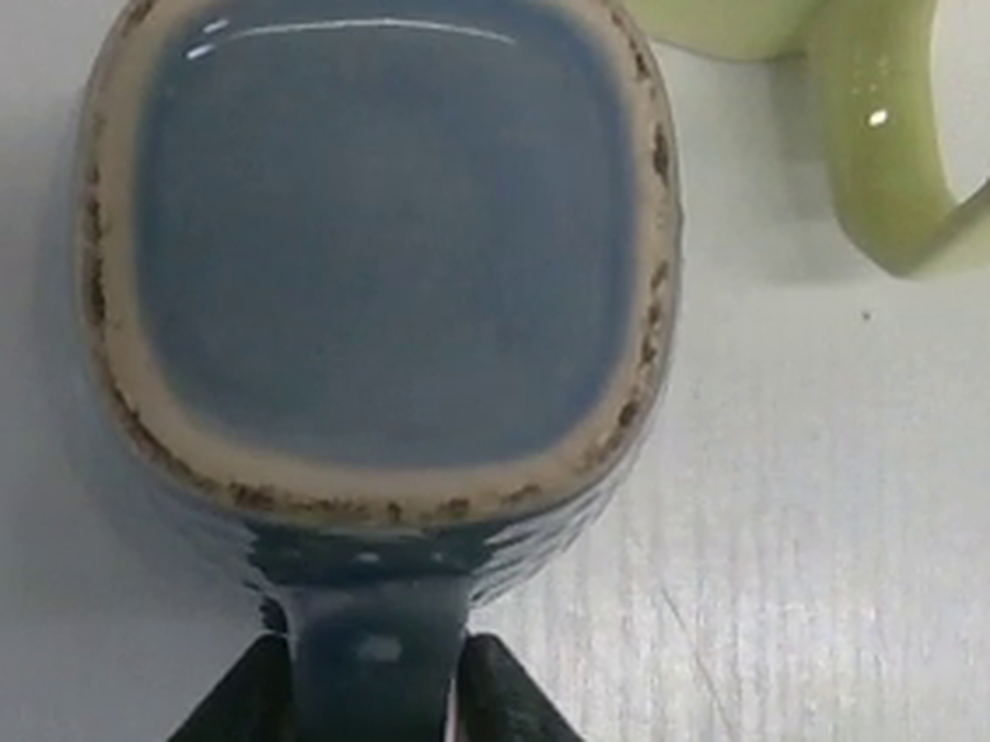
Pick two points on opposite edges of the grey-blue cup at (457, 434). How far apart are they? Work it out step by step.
Real span: about 3.7 cm
Endpoints: (124, 434), (638, 434)
Apparent span = 638 - 124 = 514 px
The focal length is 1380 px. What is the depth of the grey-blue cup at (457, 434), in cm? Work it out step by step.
Distance from the camera = focal length * real span / apparent span = 1380 * 3.7 / 514 = 9.9 cm
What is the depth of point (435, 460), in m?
0.098
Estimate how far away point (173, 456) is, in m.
0.098
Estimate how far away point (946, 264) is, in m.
0.157
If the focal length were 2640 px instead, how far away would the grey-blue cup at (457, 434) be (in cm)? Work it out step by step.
Distance from the camera = focal length * real span / apparent span = 2640 * 3.7 / 514 = 19.0 cm
